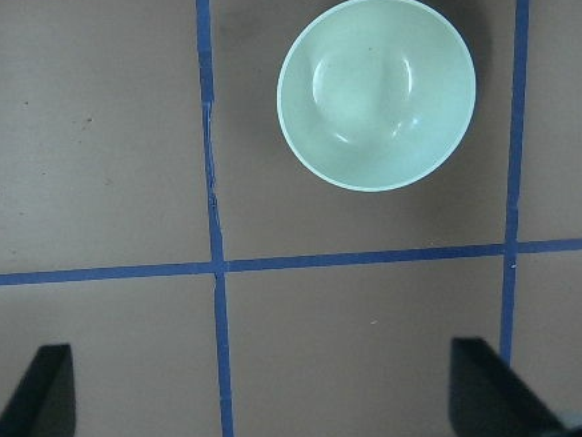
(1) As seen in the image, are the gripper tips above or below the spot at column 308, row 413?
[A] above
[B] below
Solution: A
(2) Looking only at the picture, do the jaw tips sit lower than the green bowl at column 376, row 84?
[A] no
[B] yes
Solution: B
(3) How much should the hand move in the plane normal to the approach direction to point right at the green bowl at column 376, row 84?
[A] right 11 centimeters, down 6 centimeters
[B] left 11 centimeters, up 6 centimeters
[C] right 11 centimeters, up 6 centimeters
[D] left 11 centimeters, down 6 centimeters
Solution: C
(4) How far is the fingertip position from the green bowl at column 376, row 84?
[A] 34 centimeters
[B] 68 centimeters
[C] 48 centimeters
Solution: A
